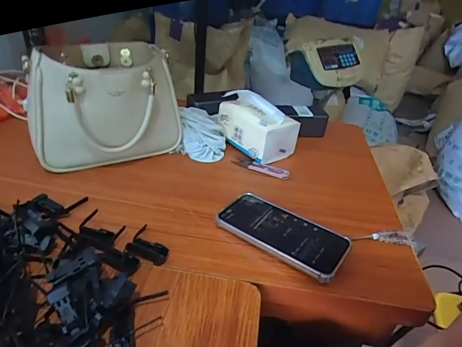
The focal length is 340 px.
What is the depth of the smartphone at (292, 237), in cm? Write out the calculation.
Edges: (230, 203), (341, 264)
True span parallel to the image plane ≈ 16.8 cm
Span in the image = √((341 - 230)² + (264 - 203)²) = 127 px
Distance = focal length · true span / span in the image = 340 · 16.8 / 127 = 45.0 cm
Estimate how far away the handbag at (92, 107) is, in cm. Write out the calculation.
Edges: (25, 106), (178, 106)
True span parallel to the image plane ≈ 25.0 cm
Span in the image = 178 - 25 = 153 px
Distance = focal length · true span / span in the image = 340 · 25.0 / 153 = 55.6 cm
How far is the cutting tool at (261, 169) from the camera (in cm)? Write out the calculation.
Edges: (232, 160), (288, 177)
True span parallel to the image plane ≈ 10.4 cm
Span in the image = √((288 - 232)² + (177 - 160)²) = 59 px
Distance = focal length · true span / span in the image = 340 · 10.4 / 59 = 59.9 cm
